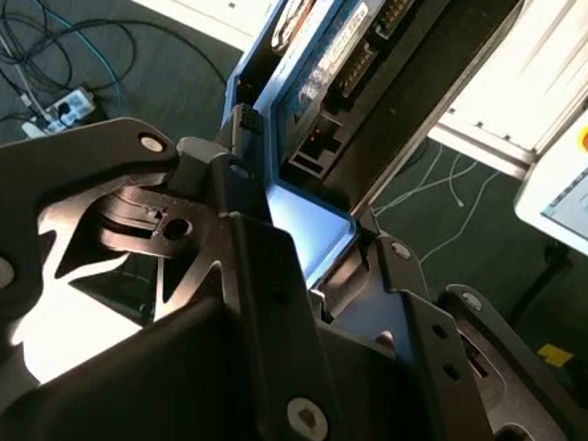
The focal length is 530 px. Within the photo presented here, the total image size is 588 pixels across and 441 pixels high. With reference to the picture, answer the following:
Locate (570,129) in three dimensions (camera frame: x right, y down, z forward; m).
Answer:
(0.309, -0.103, 0.607)

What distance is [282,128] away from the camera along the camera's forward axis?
14.8 centimetres

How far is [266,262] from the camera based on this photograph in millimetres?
90

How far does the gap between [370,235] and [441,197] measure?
1602 mm

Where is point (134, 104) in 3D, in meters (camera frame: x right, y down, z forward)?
(-0.460, -0.335, 1.479)

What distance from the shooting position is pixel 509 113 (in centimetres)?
62.6

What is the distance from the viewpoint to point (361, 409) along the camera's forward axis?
8.3 cm

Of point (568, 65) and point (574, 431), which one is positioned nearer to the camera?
point (574, 431)

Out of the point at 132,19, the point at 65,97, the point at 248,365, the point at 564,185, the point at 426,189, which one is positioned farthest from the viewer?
the point at 426,189

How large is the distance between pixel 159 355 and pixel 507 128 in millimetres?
639

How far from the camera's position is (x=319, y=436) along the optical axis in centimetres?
6.8

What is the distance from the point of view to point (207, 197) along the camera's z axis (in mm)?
111

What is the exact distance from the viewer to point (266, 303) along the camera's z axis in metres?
0.08

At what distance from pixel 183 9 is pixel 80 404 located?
1.837 ft

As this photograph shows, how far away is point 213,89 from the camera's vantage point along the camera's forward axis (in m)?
1.46

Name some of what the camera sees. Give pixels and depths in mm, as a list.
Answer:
- disk (367,9): 122 mm

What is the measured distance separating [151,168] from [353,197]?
0.183 feet

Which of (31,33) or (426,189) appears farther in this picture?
(426,189)
